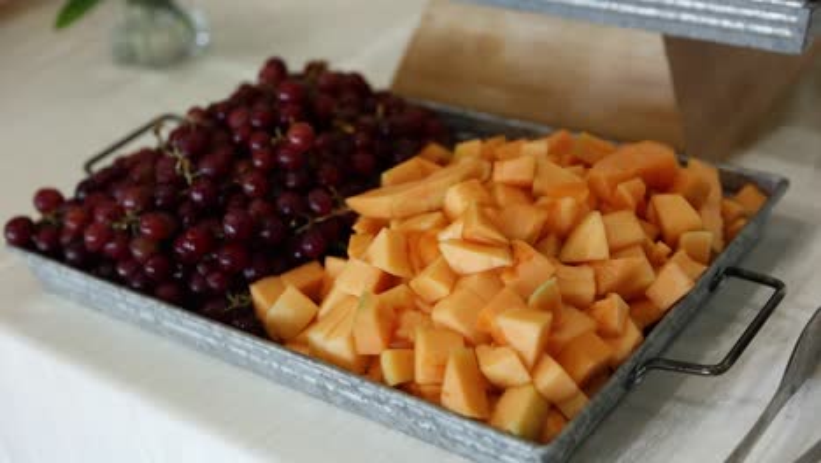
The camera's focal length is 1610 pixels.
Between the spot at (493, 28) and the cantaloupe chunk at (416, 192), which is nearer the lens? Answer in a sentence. The cantaloupe chunk at (416, 192) is in front.
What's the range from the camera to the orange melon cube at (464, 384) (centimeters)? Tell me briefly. About 89.5cm.
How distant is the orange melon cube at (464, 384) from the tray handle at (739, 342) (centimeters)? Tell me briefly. 17.5cm
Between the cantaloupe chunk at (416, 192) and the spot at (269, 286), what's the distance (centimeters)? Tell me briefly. 11.1cm
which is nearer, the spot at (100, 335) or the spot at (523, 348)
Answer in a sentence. It looks like the spot at (523, 348) is nearer.
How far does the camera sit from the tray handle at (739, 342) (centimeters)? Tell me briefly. Roughly 95.0cm from the viewpoint.
